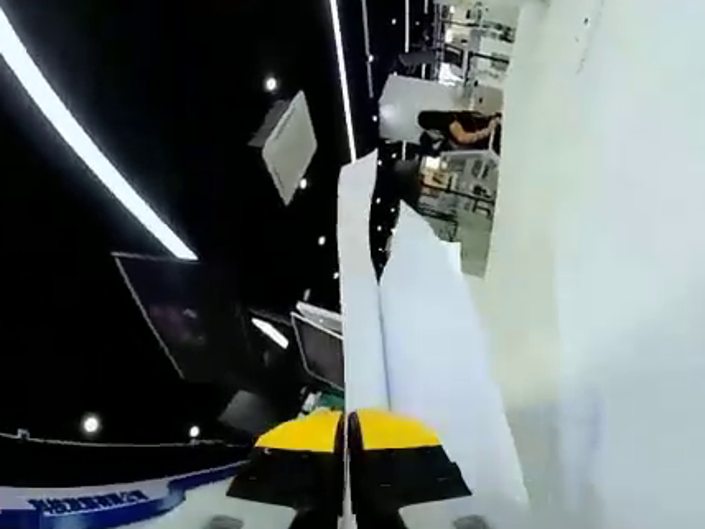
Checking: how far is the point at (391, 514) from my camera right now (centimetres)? About 6.0 cm
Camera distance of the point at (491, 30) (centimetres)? About 388.4 cm
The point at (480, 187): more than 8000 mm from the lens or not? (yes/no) No
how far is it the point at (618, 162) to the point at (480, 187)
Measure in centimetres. About 430.5 cm
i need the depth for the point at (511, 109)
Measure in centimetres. About 69.6 cm
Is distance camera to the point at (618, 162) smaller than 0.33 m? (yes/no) Yes
